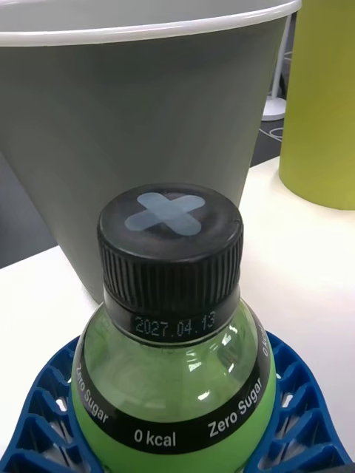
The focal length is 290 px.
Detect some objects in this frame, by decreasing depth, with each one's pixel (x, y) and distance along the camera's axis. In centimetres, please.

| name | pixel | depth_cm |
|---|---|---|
| white stand | [275, 107] | 232.8 |
| white cable | [272, 132] | 222.0 |
| yellow-green cup | [317, 163] | 35.4 |
| gray paper cup | [100, 100] | 11.9 |

